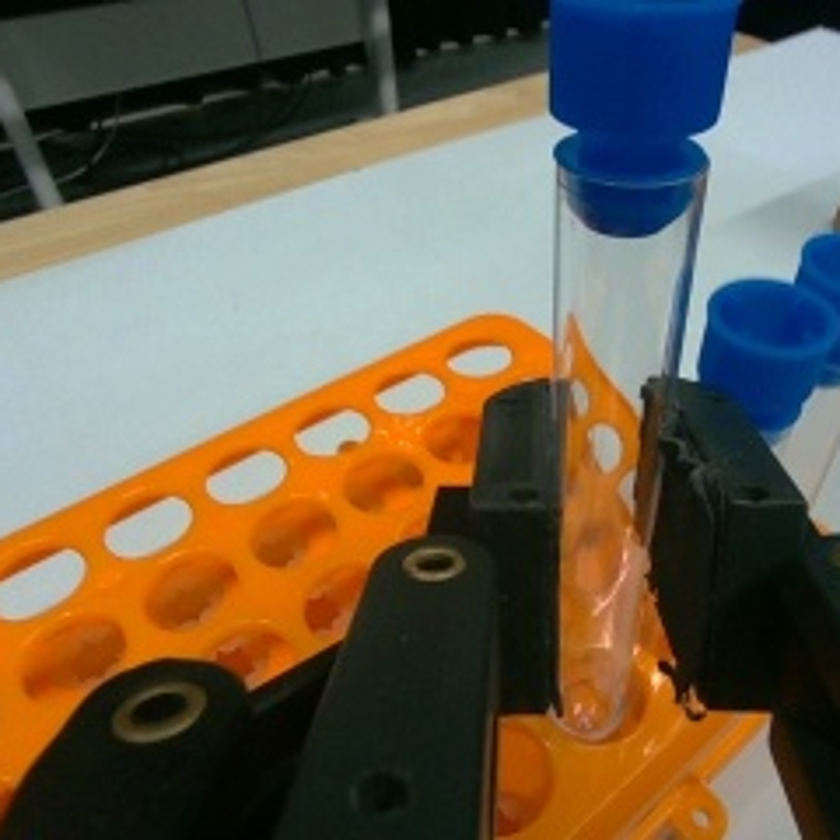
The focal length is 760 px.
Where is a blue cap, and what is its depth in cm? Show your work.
Position in the image: (771, 334)
Opposite edges: (710, 323), (816, 376)
Size in the image = √((816 − 710)² + (376 − 323)²) = 119 px
Actual size ≈ 1.3 cm
Depth = focal length × actual size ÷ size in the image = 760 × 1.3 ÷ 119 = 8.3 cm
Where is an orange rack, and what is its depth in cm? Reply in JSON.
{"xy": [204, 561], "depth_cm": 15.5}
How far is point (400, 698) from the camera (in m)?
0.054
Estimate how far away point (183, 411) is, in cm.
25.6
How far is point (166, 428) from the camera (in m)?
0.250
